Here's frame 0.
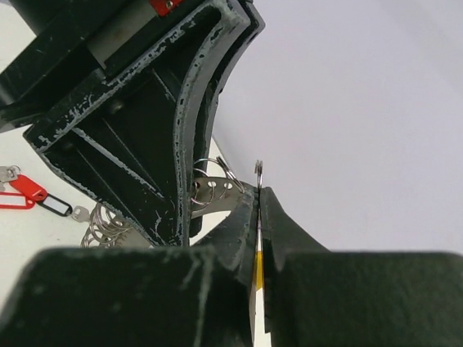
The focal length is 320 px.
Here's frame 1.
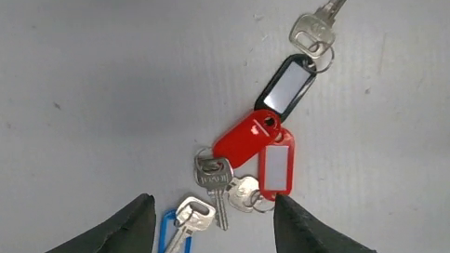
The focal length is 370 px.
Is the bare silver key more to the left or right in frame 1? Right
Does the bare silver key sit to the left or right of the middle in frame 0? Left
